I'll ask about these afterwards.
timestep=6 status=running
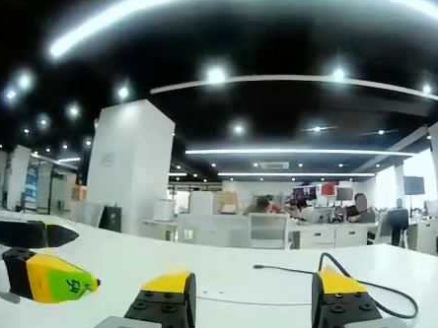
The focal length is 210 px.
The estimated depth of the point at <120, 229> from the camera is 2.44 m.
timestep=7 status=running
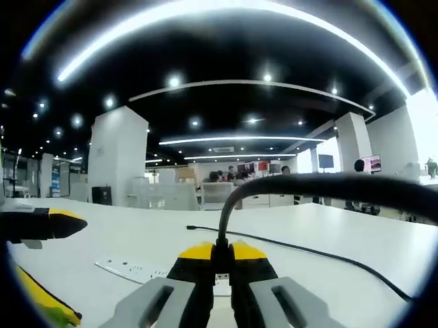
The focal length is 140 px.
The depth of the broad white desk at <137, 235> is 0.33 m.
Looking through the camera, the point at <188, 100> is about 3.03 m away.
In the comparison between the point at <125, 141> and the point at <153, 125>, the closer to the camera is the point at <125, 141>.
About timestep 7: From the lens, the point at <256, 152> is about 5.30 m away.
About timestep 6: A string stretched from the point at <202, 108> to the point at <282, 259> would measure 3.52 m.
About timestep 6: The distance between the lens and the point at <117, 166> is 2.73 m.
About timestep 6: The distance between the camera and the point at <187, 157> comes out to 5.49 m.
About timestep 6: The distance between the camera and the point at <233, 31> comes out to 2.10 m.
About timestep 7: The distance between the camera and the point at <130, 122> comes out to 2.41 m.
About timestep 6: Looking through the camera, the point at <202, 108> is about 3.87 m away.
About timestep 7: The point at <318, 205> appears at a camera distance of 0.62 m.
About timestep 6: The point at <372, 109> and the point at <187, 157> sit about 4.49 m from each other.
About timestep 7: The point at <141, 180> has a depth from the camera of 2.17 m.
